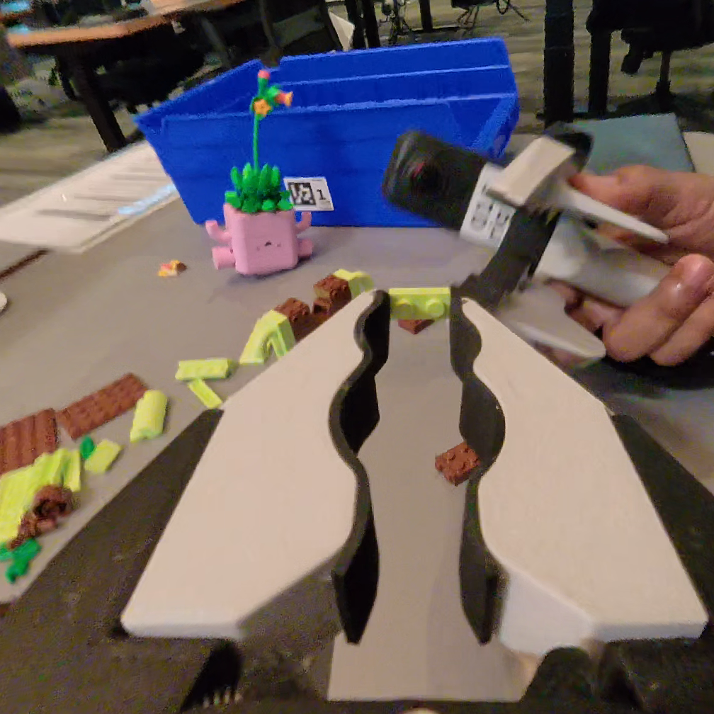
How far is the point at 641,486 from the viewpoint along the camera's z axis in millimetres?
77

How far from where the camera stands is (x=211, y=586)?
0.230 feet

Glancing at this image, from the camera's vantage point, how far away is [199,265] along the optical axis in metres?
0.502

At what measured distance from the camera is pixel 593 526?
0.072 metres

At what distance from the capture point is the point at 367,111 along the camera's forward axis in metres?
0.420

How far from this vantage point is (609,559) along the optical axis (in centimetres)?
6.8

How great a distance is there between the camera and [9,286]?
538mm

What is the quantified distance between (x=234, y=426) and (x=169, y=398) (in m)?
0.280

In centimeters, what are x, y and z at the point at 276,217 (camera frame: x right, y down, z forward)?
(-5.6, -10.3, 43.3)

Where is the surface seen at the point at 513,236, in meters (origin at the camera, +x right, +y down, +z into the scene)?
(0.075, -0.057, 0.263)

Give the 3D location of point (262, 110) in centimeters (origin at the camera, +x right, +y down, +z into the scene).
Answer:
(-6.0, -16.4, 39.2)

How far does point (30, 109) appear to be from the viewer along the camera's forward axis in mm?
4799

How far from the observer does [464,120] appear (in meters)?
0.570
